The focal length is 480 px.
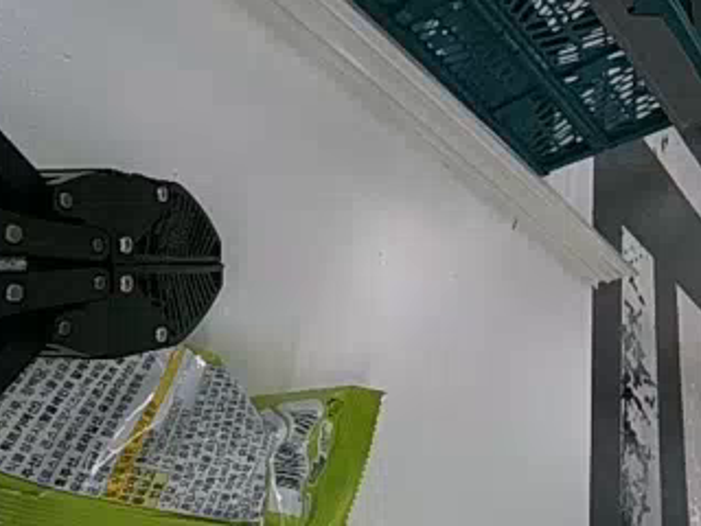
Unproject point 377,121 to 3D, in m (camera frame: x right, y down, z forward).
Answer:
(0.019, -0.099, 0.331)

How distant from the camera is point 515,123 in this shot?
40.3 centimetres

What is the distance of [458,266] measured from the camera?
0.355m

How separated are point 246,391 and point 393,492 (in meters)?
0.112

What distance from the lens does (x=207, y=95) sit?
25.3cm

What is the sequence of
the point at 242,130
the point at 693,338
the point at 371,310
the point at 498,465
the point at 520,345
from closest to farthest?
the point at 242,130
the point at 371,310
the point at 498,465
the point at 520,345
the point at 693,338

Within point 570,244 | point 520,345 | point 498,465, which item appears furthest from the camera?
point 570,244

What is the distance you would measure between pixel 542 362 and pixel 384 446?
0.186m

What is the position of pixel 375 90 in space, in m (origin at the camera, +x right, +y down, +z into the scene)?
(0.018, -0.118, 0.325)

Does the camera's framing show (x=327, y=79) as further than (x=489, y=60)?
No

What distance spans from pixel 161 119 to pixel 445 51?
0.745ft

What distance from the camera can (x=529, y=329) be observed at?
0.395 meters

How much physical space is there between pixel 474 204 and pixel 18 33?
303mm

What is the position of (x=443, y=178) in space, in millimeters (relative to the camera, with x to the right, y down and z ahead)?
(72, -65, 364)

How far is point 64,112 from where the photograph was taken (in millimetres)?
209

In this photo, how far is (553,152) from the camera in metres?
0.426

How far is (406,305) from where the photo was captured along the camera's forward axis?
314 mm

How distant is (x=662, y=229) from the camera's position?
2852 mm

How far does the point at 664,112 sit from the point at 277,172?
0.297 meters

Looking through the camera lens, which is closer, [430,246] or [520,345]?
[430,246]

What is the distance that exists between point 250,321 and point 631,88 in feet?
1.047

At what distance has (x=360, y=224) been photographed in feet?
0.991
